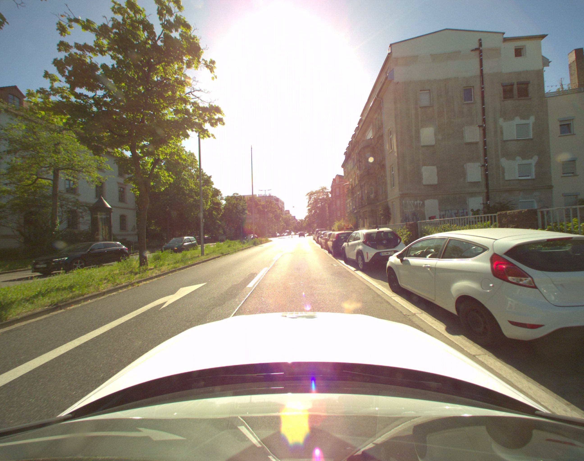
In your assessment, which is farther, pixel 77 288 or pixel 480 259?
pixel 77 288

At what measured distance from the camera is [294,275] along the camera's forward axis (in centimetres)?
758

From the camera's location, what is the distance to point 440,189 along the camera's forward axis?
66.8ft

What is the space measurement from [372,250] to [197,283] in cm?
597

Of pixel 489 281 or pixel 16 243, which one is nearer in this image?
pixel 489 281

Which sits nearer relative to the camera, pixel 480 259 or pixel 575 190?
pixel 480 259

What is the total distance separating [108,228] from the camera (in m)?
19.7

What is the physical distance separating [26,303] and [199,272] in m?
4.50

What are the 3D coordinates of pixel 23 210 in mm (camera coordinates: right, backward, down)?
(-22605, -18148, -1537)

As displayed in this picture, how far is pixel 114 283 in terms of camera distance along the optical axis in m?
6.33

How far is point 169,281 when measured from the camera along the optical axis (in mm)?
7096

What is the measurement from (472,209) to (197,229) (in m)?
44.2

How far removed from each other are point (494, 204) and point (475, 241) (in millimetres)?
23266

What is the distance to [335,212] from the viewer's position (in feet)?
225

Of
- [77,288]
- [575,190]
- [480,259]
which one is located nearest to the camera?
[480,259]

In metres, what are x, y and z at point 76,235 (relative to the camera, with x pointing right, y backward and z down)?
(-22.26, -22.10, 0.64)

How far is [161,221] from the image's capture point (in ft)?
128

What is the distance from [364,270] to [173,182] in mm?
8708

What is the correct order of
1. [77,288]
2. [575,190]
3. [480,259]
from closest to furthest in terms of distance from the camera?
[480,259]
[77,288]
[575,190]

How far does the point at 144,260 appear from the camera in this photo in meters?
10.3

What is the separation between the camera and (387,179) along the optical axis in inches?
941

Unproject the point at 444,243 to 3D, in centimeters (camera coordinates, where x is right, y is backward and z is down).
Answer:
(240, -352, 22)

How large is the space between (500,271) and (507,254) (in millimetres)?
260
